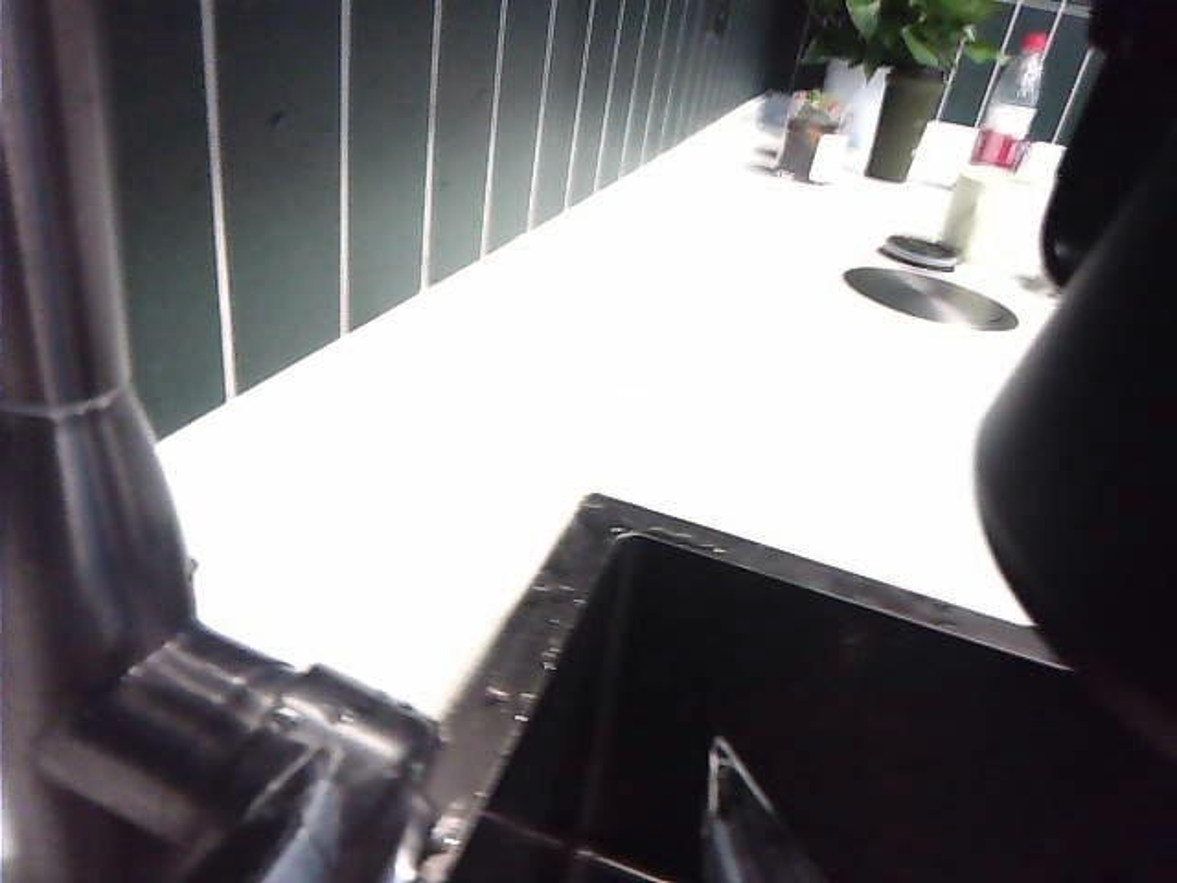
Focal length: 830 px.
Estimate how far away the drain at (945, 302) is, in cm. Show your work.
Real size: about 15.9 cm
Edge pixels: (844, 277), (1017, 320)
Apparent size = sqrt((1017 - 844)^2 + (320 - 277)^2) = 178 px
Distance = focal length * real size / apparent size = 830 * 15.9 / 178 = 74.1 cm
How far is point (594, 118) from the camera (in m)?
0.682
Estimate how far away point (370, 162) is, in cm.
37.4
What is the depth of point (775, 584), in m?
0.368
